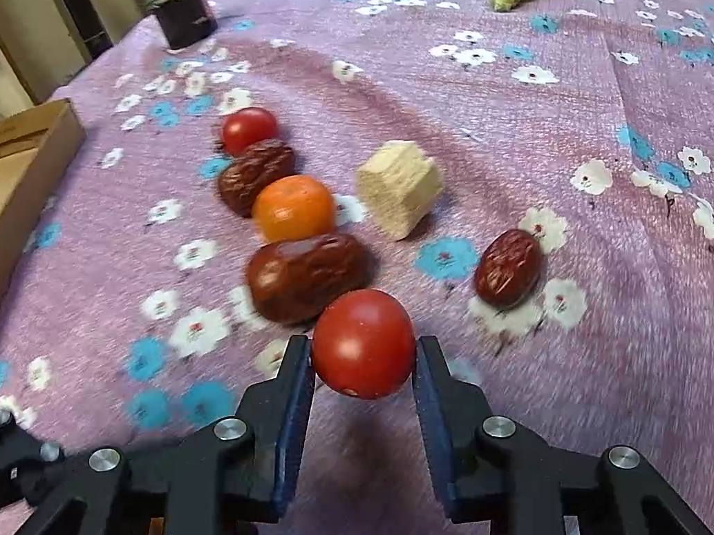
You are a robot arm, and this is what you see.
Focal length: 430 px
Input: With y growing downward, would a filter keeping objects whose y is smaller than the y of the red tomato at (362, 344) keep the orange at (293, 207)?
Output: Yes.
Input: Which half of a non-mirrored copy of this photo contains the part of the flowered cloth at (700, 163), right or left?
Output: Right.
